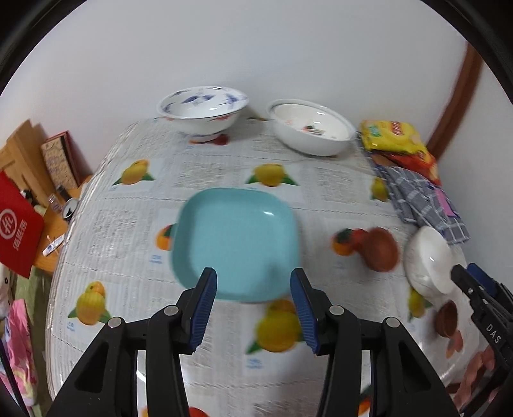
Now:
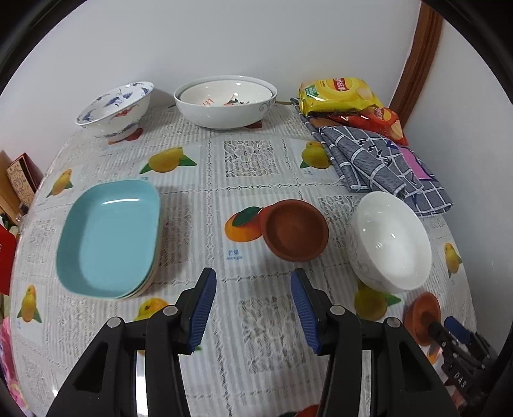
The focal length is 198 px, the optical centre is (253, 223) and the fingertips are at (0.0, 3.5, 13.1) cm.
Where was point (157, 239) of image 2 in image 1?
[293, 252]
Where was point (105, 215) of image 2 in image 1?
[224, 220]
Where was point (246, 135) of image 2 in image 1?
[329, 164]
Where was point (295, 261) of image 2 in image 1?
[384, 272]
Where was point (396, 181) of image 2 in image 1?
[438, 219]
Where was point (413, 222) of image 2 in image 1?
[445, 250]
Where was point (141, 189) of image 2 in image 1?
[269, 202]
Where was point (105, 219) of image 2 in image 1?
[224, 224]
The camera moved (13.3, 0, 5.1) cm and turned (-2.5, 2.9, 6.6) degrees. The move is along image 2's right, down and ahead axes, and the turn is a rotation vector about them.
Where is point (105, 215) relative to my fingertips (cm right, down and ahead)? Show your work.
Same point in image 1: (224, 220)
Lens distortion: too large to triangulate
Estimated depth ≈ 20.3 cm
Right of the camera ≈ -19.1 cm
Down from the camera ≈ -1.0 cm
From the fingertips = (right, down, depth) − fingertips = (-19.1, -1.0, 20.3) − (0.0, 3.5, 13.1) = (-19.1, -4.5, 7.2) cm
If I closed now, would that point be between the fingertips? no
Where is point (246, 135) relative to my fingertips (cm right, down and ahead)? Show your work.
Same point in image 1: (329, 164)
Lens distortion: too large to triangulate
Estimated depth ≈ 31.1 cm
Right of the camera ≈ -1.1 cm
Down from the camera ≈ -14.8 cm
From the fingertips = (right, down, depth) − fingertips = (-1.1, -14.8, 31.1) − (0.0, 3.5, 13.1) = (-1.1, -18.3, 18.0) cm
If I closed now, would that point be between the fingertips? no
